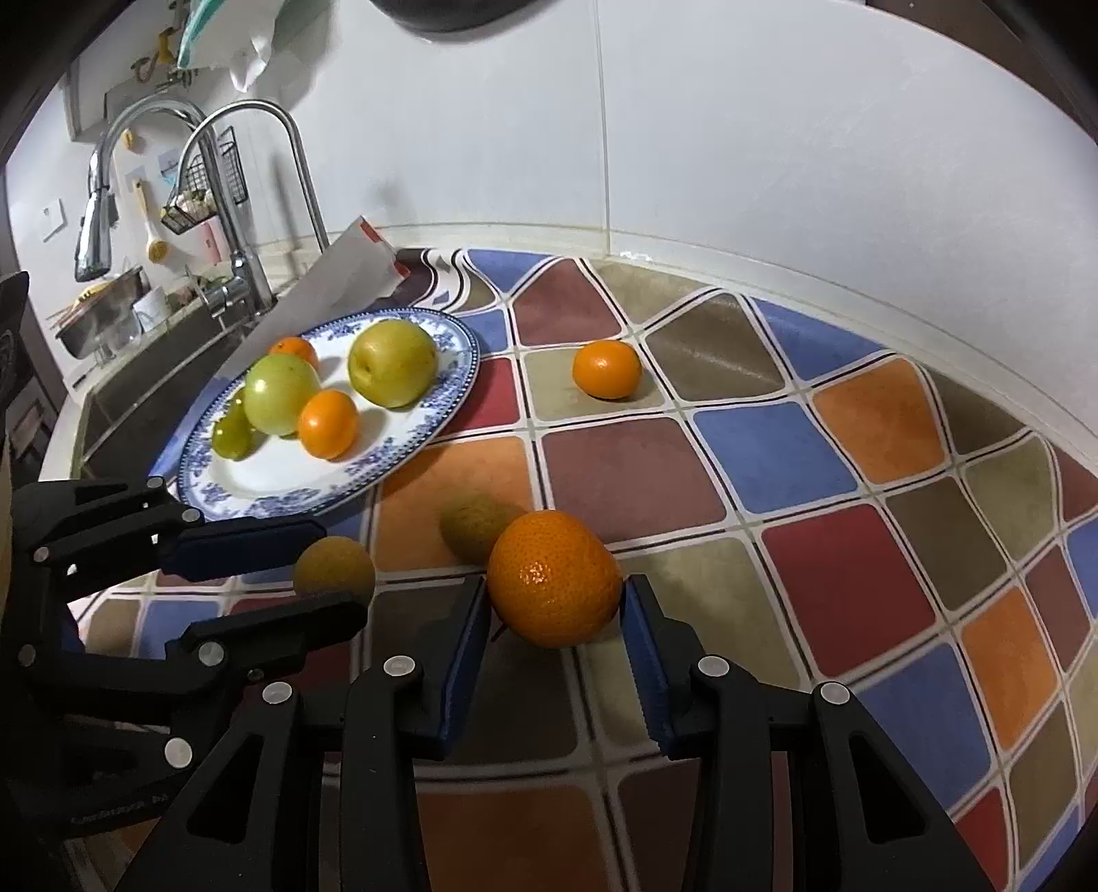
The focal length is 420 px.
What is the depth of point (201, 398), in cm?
26.5
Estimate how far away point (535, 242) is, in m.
0.289
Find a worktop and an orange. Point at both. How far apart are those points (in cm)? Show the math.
Worktop: pixel (824, 549), depth ≈ 14.6 cm
Orange: pixel (554, 578), depth ≈ 10.3 cm
Gap in the image plane ≈ 11.0 cm
Depth gap = 14.6 - 10.3 = 4.3 cm
Distance = √(gap in the image plane² + depth gap²) = √(11.0² + 4.3²) = 11.8 cm
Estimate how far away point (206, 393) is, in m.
0.266
